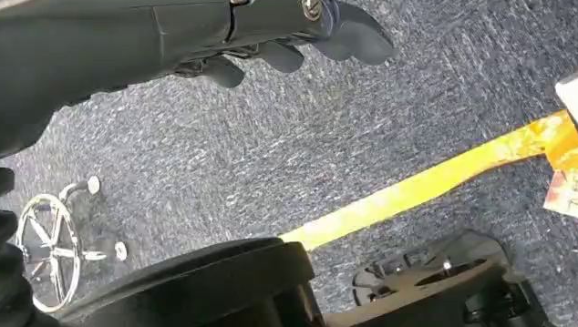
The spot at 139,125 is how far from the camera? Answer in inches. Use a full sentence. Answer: The spot at 139,125 sits 39.6 in from the camera.
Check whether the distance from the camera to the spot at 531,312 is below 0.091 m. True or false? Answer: false
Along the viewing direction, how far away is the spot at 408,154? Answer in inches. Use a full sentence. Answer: The distance between the lens and the spot at 408,154 is 24.9 in.
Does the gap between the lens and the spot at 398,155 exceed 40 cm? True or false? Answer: true
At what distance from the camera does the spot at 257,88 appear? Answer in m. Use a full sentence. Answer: The distance from the camera to the spot at 257,88 is 0.810 m.
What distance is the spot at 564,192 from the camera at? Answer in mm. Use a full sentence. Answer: From the lens, the spot at 564,192 is about 523 mm away.
